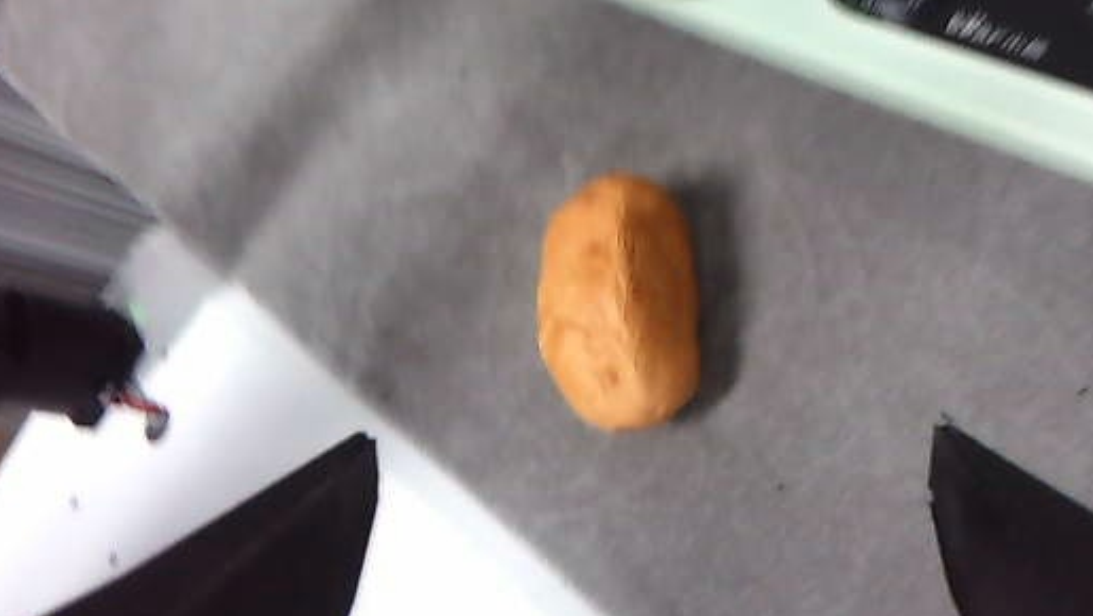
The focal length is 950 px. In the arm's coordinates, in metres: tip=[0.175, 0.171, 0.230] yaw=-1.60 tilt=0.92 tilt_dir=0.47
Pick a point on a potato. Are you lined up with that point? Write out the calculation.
Potato: at (622, 302)
Spot straight below the gripper: (1017, 568)
Gap right in the picture ≈ -0.106 m
Gap up in the picture ≈ 0.085 m
Picture right, in the arm's axes = (cos(yaw), sin(yaw)) = (cos(-1.60), sin(-1.60)) = (-0.029, -1.000)
Picture up, in the arm's axes = (-sin(yaw), cos(yaw)) = (1.000, -0.029)
Move = gap right · picture right + gap up · picture up = -0.106 · (-0.029, -1.000) + 0.085 · (1.000, -0.029) = (0.088, 0.104) m
Goal = tip + move = (0.175, 0.171) + (0.088, 0.104) = (0.263, 0.275) m
Length of the move = √(0.088² + 0.104²) = 0.136 m
Lined up (within 0.02 m)? 0.136 ≥ 0.02, so no
